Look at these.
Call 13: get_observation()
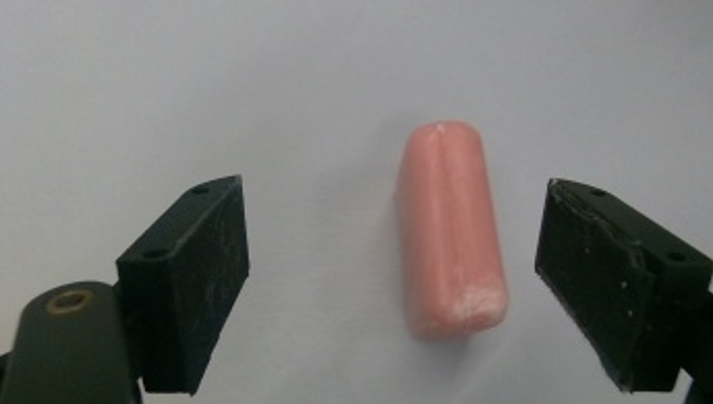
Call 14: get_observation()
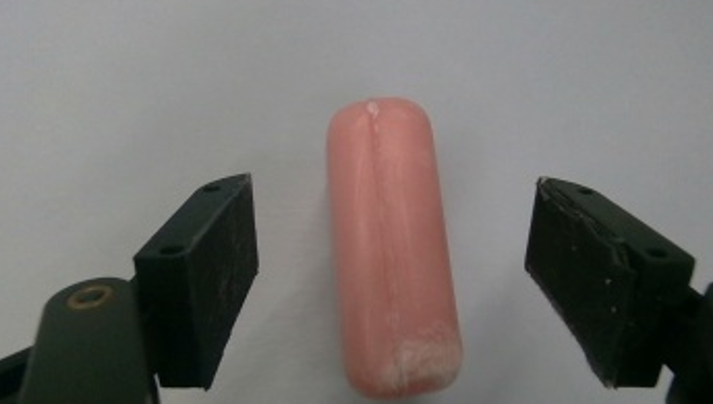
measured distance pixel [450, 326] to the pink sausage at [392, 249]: 0.02 metres.
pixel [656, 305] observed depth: 0.07 metres.
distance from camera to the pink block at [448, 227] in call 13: 0.15 metres.
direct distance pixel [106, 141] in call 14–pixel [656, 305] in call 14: 0.18 metres.
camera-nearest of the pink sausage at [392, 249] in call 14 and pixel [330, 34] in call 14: The pink sausage at [392, 249] in call 14.
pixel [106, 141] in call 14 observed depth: 0.17 metres.
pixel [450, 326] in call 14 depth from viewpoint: 0.11 metres.
